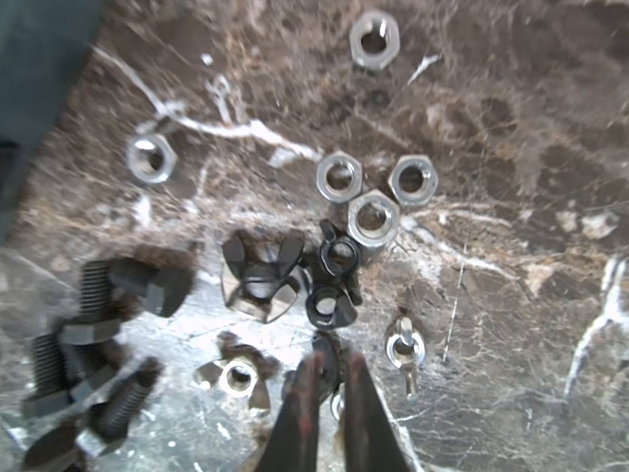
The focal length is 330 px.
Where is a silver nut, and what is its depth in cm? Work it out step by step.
Pixel: (372, 36)
Edges: (349, 43), (399, 38)
Span in pixels = √((399 − 349)² + (43 − 38)²) = 50 px
Actual span ≈ 2.2 cm
Depth = focal length × actual span / span in pixels = 330 × 2.2 / 50 = 14.5 cm
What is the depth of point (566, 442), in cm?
17.1
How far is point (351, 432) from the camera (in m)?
0.068
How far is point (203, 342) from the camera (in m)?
0.173
